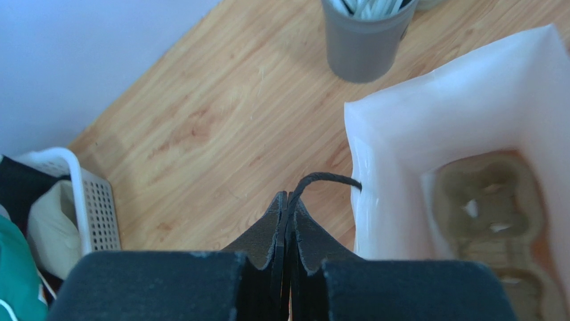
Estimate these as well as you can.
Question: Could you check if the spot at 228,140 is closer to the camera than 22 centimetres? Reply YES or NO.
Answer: NO

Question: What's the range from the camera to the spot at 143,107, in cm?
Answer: Looks like 50.0 centimetres.

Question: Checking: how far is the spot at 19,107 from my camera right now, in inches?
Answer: Depth: 16.1 inches.

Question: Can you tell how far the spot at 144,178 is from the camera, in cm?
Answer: It's roughly 48.2 centimetres from the lens.

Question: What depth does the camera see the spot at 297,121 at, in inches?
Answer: About 17.8 inches.

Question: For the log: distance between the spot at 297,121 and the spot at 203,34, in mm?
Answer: It's about 231 millimetres.

